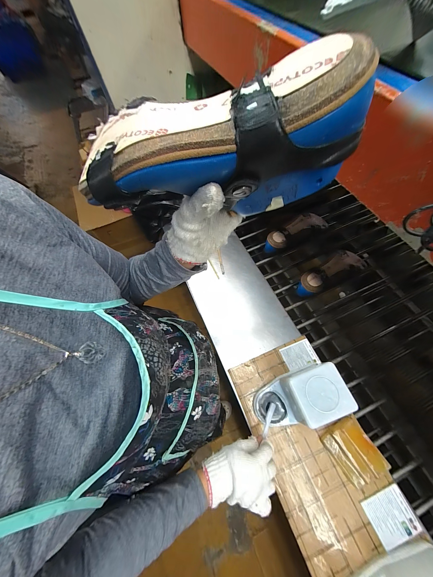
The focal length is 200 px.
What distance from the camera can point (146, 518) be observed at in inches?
11.16

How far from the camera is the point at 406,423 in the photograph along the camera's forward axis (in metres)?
0.808

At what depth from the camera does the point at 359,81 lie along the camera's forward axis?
110 millimetres

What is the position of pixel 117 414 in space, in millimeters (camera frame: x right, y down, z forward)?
(-99, 126, 197)

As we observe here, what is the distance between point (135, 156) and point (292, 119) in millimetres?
106

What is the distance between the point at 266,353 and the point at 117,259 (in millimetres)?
430

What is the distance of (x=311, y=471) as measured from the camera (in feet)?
1.399

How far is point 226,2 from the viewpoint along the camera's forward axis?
0.360m

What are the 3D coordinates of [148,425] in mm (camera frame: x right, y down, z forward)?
(-60, 121, 174)

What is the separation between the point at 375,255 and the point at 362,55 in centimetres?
128.6

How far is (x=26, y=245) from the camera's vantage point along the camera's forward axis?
0.173 meters

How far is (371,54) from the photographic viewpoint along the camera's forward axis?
0.109m

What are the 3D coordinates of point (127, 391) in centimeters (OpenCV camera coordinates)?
(-9.7, 11.3, 21.5)

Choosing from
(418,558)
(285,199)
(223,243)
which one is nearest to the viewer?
(285,199)

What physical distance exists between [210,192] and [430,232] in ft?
0.665

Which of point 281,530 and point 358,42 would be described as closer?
point 358,42

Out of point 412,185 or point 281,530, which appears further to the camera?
point 281,530

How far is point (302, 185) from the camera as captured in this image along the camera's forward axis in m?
0.185

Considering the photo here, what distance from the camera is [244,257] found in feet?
2.238

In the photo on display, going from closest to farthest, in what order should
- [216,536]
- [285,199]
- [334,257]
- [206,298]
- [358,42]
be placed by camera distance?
[358,42] → [285,199] → [334,257] → [206,298] → [216,536]

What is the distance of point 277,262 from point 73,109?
2049mm

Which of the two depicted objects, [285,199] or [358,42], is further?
[285,199]

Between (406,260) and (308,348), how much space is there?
917mm
